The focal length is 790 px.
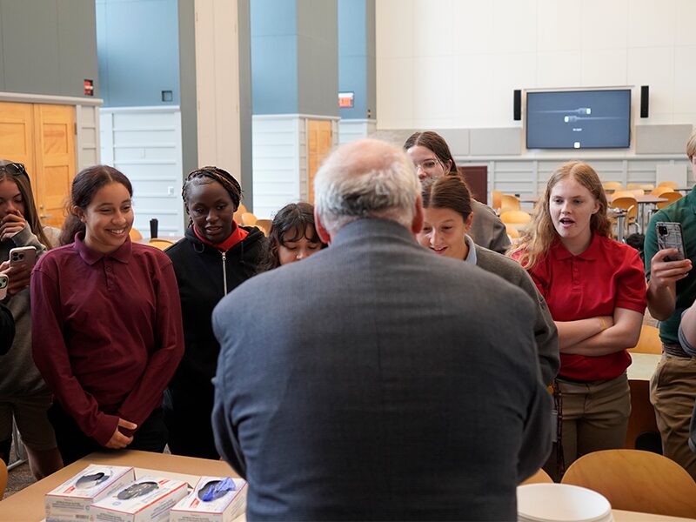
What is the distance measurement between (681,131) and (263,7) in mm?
8694

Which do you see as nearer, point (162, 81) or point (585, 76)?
point (162, 81)

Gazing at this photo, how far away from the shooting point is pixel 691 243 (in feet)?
9.75

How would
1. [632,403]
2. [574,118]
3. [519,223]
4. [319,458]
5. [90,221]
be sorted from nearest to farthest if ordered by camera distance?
[319,458], [90,221], [632,403], [519,223], [574,118]

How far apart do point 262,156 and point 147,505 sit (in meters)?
12.5

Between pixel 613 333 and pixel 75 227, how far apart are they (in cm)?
206

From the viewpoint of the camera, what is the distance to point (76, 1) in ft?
27.7

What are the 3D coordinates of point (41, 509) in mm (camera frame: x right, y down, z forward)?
(-867, 702, 2232)

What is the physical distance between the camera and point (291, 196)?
14.2m

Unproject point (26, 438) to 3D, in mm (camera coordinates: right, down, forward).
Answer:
(-1275, 705, 3131)

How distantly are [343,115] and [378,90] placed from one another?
119cm

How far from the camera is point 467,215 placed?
2.44m

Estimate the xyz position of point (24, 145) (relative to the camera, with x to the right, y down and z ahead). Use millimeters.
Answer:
(-3266, -1165, 7980)

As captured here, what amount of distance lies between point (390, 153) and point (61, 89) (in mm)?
7891

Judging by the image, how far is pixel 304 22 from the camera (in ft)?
44.8

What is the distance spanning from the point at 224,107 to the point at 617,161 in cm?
871

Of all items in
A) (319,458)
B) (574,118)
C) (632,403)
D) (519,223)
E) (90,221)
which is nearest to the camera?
(319,458)

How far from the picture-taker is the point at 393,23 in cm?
1770

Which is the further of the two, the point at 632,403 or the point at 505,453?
the point at 632,403

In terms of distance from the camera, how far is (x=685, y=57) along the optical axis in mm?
15945

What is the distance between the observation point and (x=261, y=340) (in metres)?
1.28

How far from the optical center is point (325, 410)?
124 centimetres

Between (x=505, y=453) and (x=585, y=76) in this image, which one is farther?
(x=585, y=76)
